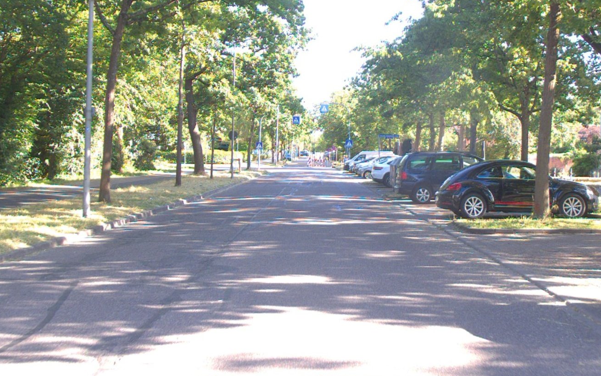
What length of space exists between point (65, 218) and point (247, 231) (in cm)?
426

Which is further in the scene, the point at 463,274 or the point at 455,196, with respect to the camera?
the point at 455,196

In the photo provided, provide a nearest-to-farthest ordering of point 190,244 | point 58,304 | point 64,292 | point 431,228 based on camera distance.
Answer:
1. point 58,304
2. point 64,292
3. point 190,244
4. point 431,228

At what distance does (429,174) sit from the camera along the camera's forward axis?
2543 centimetres

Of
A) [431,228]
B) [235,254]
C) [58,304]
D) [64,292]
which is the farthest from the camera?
[431,228]

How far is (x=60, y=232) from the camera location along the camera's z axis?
47.9ft

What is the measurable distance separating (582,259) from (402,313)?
5096 mm

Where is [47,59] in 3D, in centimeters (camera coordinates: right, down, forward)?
(-887, -430, 2632)

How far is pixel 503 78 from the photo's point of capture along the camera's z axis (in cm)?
3414

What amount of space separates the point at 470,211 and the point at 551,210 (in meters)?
2.08

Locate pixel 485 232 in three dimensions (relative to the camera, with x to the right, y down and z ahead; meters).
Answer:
(3.83, 0.87, 15.21)

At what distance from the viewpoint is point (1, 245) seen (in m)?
12.0

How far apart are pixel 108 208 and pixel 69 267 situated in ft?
31.0

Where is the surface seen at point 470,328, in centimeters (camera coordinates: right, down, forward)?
(154, 121, 671)

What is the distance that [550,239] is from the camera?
14124 mm

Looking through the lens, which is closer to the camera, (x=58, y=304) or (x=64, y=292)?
(x=58, y=304)

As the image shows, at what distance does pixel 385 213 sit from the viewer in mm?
20643

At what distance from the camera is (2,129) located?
27.5 meters

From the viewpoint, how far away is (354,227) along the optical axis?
1636 cm

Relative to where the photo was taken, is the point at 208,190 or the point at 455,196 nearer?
the point at 455,196

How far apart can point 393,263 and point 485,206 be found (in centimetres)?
850

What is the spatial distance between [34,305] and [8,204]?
13.7 m

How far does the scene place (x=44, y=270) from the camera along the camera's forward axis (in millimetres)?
10626
